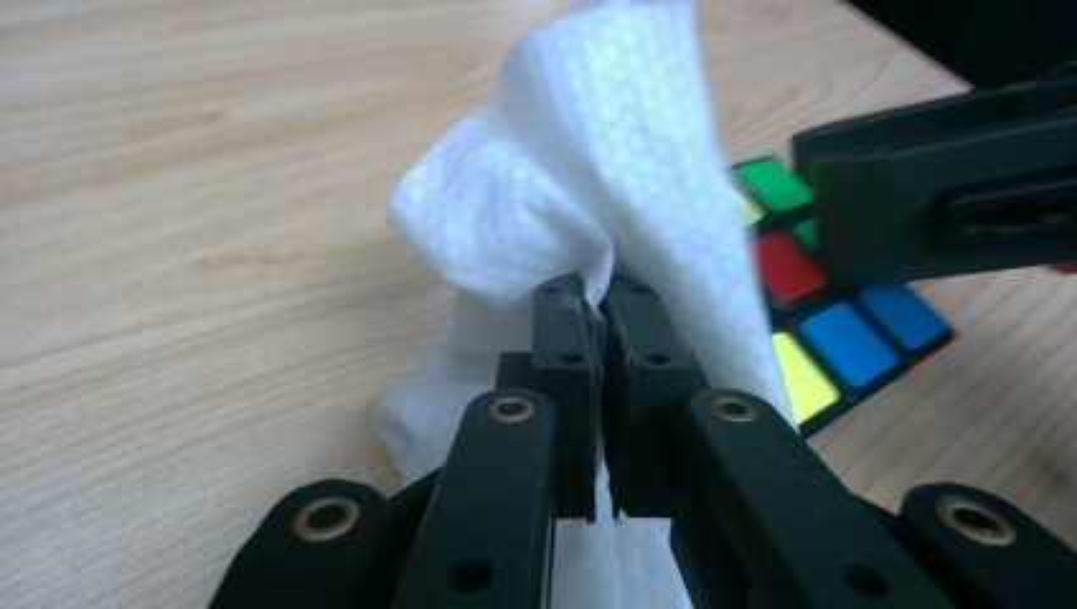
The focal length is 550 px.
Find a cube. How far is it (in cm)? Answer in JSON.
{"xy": [824, 333], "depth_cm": 10.0}
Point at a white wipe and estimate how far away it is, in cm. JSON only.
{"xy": [598, 191], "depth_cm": 8.6}
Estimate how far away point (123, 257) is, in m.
0.14
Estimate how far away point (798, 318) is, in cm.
10.2
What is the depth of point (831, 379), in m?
0.10
